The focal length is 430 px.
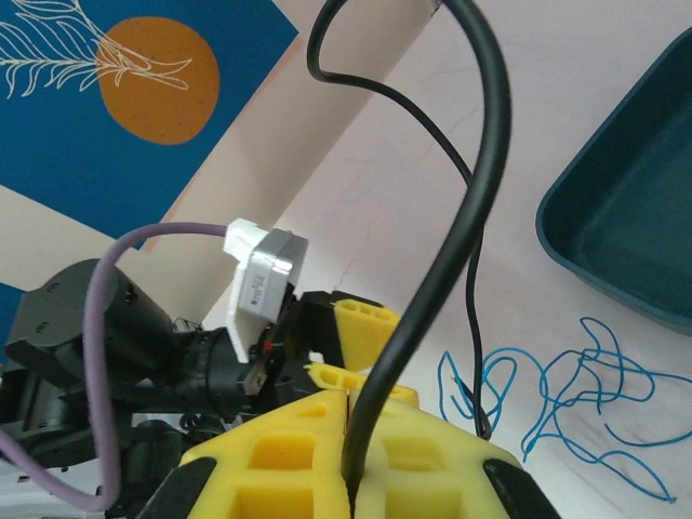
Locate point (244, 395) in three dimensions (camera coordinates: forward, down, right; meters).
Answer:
(0.234, 0.075, -0.055)

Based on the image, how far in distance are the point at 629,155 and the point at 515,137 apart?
12.7 centimetres

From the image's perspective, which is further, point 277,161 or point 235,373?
point 277,161

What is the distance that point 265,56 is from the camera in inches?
24.66

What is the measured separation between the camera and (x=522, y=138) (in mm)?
463

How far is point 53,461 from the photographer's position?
0.886ft

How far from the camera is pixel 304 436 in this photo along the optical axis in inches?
2.82

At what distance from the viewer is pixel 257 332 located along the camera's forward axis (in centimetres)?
24.3

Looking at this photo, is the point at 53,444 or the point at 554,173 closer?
the point at 53,444

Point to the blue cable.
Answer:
[573,389]

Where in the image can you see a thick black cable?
(476, 216)

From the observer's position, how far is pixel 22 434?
25.5 cm

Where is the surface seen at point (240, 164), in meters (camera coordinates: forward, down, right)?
(0.676, -0.151, -0.164)

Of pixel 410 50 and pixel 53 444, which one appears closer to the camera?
pixel 53 444

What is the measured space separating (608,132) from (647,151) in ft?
0.197

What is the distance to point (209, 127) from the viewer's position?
2.051 ft

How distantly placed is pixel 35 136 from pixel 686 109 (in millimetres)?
694

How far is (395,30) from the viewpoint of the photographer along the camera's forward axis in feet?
2.374

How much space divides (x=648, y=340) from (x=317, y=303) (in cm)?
25.0
